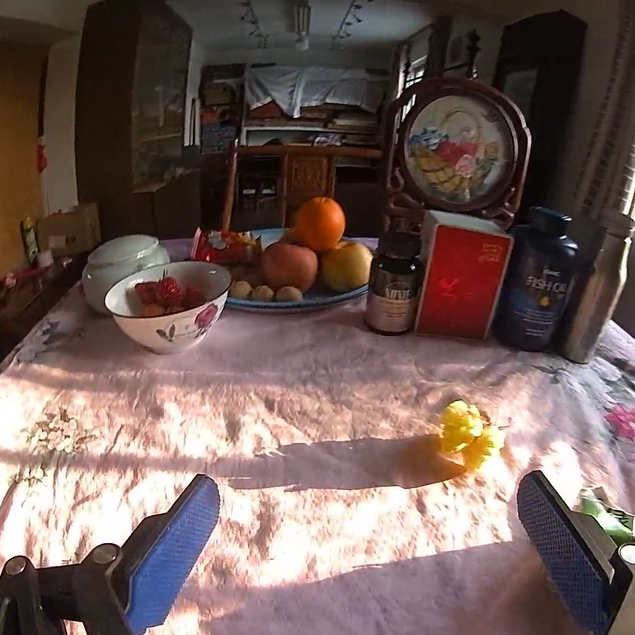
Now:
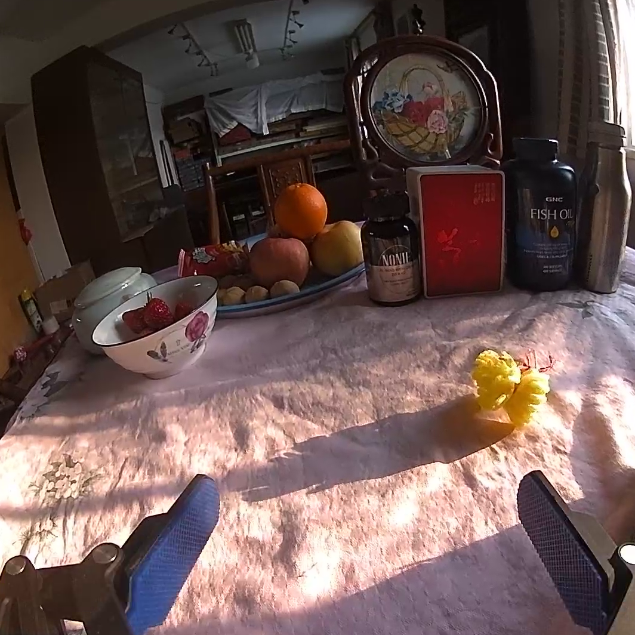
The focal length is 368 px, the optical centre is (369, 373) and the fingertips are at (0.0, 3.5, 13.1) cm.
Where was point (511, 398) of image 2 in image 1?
[469, 447]
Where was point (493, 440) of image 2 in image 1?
[447, 477]
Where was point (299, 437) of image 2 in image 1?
[284, 440]
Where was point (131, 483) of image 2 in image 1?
[126, 450]
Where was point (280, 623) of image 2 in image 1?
[249, 594]
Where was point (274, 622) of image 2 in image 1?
[244, 593]
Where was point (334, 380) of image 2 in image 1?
[321, 394]
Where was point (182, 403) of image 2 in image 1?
[180, 384]
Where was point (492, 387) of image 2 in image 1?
[455, 435]
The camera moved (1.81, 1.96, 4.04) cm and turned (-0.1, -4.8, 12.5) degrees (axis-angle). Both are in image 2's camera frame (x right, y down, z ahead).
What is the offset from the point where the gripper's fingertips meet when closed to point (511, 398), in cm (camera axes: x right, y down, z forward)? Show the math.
In image 1: (469, 447)
Lens distortion: small
Corrected for the turn = (469, 447) rotated by (0.1, 4.8, -12.5) degrees = (517, 421)
Shift in y = 421 − 398 = 23 px
Pixels from centre = 421 − 373 = 48 px
Depth = (focal length × move down − pixels from centre × move ahead) ÷ shift = (368 × 1.96 − 48 × 4.04) ÷ 23 = (721.28 − 193.92) ÷ 23 = 527.36 ÷ 23 = 22.9 cm
Right of the camera ≈ 9.3 cm
Down from the camera ≈ 1.7 cm
From the fingertips = (right, down, depth) − fingertips = (9.3, 1.7, 22.9) − (0.0, 3.5, 13.1) = (9.3, -1.8, 9.8) cm
Between the fingers? no
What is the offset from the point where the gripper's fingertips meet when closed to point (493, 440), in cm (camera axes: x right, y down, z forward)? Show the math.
In image 1: (447, 477)
Lens distortion: small
Corrected for the turn = (447, 477) rotated by (0.1, 4.8, -12.5) degrees = (501, 456)
Shift in y = 456 − 440 = 16 px
Pixels from centre = 456 − 373 = 83 px
Depth = (focal length × move down − pixels from centre × move ahead) ÷ shift = (368 × 1.96 − 83 × 4.04) ÷ 16 = (721.28 − 335.32) ÷ 16 = 385.96 ÷ 16 = 24.1 cm
Right of the camera ≈ 8.6 cm
Down from the camera ≈ 4.7 cm
From the fingertips = (right, down, depth) − fingertips = (8.6, 4.7, 24.1) − (0.0, 3.5, 13.1) = (8.6, 1.2, 11.0) cm
Between the fingers? no
